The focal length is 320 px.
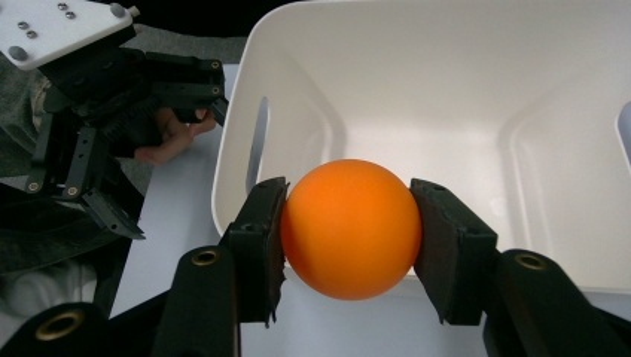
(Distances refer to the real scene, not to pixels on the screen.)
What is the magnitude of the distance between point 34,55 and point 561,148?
0.378 meters

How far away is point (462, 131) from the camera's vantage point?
1.076 feet

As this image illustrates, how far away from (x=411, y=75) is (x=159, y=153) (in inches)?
9.24

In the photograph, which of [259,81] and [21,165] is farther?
[21,165]

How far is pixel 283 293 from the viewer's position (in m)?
0.288

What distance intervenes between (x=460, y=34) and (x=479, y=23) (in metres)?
0.015

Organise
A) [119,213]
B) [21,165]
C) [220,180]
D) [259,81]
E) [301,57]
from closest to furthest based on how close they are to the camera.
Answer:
[220,180]
[119,213]
[259,81]
[301,57]
[21,165]

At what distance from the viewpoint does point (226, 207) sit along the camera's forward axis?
6.89 inches

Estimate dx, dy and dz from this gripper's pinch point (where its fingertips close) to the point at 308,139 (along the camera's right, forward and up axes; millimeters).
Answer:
(-15, 215, 46)

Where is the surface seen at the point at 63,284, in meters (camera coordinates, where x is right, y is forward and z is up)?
(-0.333, 0.425, -0.141)

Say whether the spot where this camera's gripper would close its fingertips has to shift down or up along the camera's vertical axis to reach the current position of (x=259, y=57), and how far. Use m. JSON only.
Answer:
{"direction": "up", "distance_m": 0.091}

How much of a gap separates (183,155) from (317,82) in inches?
6.83

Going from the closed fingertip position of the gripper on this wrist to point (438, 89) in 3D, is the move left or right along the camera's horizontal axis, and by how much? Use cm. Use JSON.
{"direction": "right", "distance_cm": 10.3}

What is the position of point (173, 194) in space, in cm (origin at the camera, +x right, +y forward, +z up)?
(-14.9, 34.0, -1.7)

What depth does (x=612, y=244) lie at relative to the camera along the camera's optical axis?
0.226 metres

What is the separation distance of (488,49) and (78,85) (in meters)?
0.291

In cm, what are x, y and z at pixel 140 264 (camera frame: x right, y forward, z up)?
(-16.9, 31.2, -8.3)

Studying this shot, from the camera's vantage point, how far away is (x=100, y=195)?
20.4cm

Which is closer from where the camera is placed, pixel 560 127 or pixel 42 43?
pixel 42 43

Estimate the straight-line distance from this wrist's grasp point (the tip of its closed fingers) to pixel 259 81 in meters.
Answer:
0.146

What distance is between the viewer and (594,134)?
0.244 meters

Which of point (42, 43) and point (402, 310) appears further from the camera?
point (402, 310)

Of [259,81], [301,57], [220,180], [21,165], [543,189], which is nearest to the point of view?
[220,180]

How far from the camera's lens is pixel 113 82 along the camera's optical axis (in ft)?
0.709

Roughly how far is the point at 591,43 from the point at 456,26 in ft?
0.311

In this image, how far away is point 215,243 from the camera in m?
0.312

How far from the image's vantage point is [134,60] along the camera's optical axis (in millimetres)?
225
